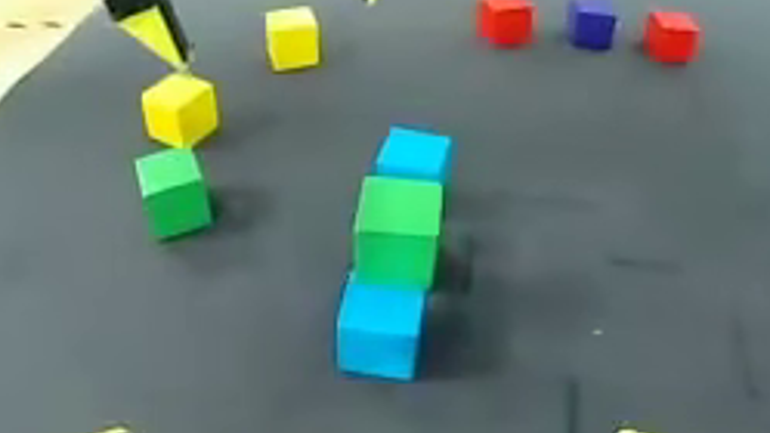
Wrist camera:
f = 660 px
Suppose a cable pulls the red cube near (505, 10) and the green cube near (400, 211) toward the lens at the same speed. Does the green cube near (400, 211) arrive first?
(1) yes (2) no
1
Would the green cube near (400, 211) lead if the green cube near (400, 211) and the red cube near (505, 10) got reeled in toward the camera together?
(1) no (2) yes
2
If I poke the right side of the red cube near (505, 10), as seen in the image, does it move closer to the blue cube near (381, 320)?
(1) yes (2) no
1
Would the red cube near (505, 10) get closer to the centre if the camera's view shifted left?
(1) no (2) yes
1
